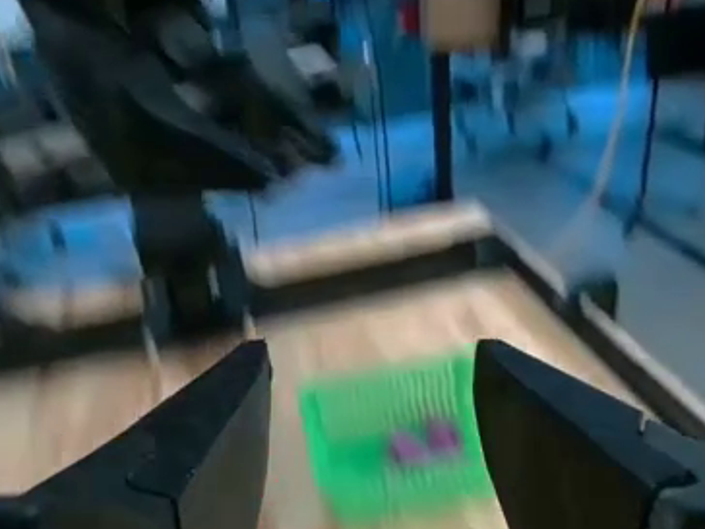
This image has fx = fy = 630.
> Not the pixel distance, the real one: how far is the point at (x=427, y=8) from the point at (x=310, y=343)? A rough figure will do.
roughly 1896 mm
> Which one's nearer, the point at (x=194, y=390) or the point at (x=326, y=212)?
the point at (x=194, y=390)
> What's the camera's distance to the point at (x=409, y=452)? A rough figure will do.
roughly 501 mm
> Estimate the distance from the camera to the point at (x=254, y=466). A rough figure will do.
roughly 89 mm
